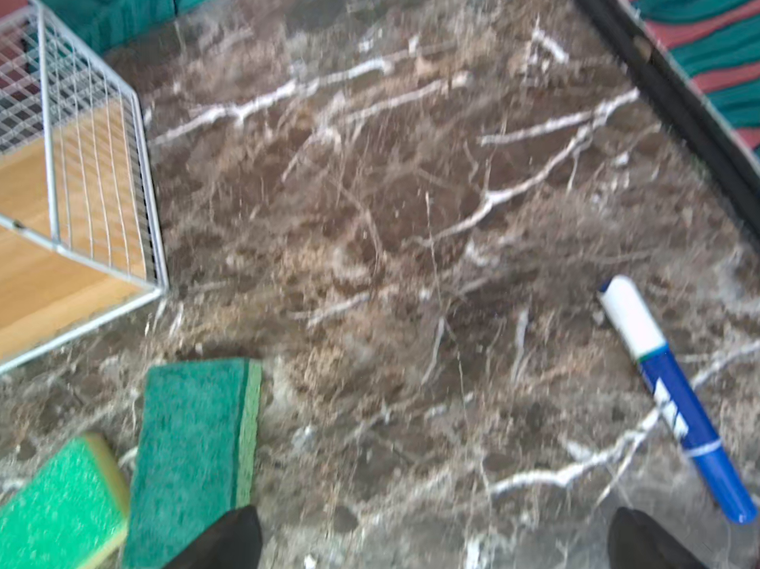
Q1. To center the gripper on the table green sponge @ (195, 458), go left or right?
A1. The answer is left.

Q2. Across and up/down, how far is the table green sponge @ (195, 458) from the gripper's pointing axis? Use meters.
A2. Shift 0.143 meters left and 0.096 meters down.

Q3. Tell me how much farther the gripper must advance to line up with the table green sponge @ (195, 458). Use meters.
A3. 0.115 meters forward.

